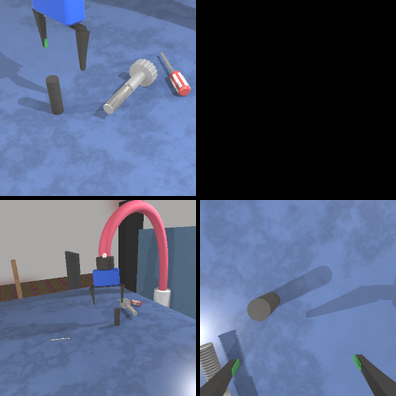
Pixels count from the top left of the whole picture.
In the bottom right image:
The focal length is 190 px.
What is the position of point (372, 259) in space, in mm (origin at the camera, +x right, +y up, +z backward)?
(89, 46, -230)

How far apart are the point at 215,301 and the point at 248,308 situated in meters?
0.092

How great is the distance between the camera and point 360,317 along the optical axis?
23.8 cm

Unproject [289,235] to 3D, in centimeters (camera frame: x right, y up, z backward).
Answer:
(-1.0, 7.5, -23.1)

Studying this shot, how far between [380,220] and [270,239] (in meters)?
0.131

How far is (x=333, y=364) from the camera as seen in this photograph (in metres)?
0.246

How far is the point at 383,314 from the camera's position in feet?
0.777

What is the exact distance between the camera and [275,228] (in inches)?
9.07

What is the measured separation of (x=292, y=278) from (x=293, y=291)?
16mm

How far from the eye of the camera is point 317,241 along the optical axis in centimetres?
23.0

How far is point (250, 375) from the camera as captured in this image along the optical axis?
25.2cm

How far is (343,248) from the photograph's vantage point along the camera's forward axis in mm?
230

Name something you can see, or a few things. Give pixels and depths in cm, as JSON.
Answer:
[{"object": "cylinder", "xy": [263, 306], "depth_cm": 17.2}]

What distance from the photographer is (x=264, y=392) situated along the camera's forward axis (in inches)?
10.00

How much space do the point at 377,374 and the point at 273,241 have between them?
0.582 ft
